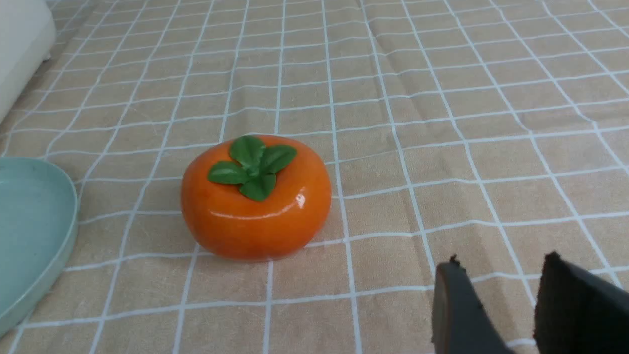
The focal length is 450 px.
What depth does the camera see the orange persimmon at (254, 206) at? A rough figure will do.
24 cm

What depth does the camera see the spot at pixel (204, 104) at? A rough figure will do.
43 cm

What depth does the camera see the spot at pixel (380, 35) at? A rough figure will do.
49 cm

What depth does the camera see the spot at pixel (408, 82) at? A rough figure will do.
42 cm

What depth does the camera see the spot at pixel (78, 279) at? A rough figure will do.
29 cm

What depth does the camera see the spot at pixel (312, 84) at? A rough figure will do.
43 cm

